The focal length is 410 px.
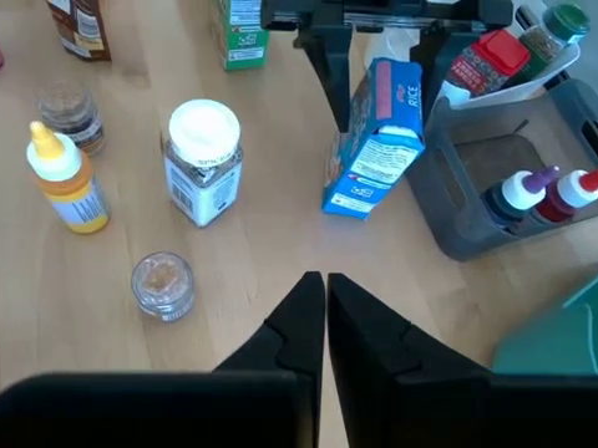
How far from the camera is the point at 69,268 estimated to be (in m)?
0.304

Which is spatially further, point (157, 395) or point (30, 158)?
point (30, 158)

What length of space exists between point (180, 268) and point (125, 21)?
296 mm

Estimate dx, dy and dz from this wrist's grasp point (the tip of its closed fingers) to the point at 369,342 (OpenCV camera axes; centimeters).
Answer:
(0.4, 0.3, -4.0)

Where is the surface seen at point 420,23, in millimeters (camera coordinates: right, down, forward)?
(91, -151, 302)

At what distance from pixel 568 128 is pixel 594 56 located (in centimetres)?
217.5

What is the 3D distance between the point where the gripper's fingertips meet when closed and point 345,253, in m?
0.255

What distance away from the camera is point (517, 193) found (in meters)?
0.309

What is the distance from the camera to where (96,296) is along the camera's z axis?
0.300 metres

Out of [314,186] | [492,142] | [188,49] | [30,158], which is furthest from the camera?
[492,142]

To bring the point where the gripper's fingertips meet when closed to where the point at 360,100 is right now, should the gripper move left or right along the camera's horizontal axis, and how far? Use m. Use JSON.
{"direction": "right", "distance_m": 0.039}

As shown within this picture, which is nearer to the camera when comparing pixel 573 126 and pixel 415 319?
pixel 415 319

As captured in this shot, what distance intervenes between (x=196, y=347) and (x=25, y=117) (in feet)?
0.819

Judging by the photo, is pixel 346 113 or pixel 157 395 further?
pixel 346 113

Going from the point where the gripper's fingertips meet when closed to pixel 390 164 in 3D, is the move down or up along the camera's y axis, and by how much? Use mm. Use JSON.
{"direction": "up", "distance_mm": 61}

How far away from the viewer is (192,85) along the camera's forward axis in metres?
0.397

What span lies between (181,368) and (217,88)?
0.870 ft

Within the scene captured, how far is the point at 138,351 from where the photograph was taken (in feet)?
0.957

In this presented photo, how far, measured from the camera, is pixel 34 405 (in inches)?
1.31

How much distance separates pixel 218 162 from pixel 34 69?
244mm

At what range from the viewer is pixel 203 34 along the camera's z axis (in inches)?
16.81

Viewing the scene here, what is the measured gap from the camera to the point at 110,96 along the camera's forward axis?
371 millimetres

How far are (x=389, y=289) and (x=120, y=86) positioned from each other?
31.3 cm

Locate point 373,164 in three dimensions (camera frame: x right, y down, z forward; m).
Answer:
(0.054, -0.043, 0.298)

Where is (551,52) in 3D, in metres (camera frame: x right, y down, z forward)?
(0.256, -0.173, 0.410)

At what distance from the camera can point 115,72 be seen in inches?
15.05

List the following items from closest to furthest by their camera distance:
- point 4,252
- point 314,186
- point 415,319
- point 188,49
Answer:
point 4,252
point 415,319
point 314,186
point 188,49
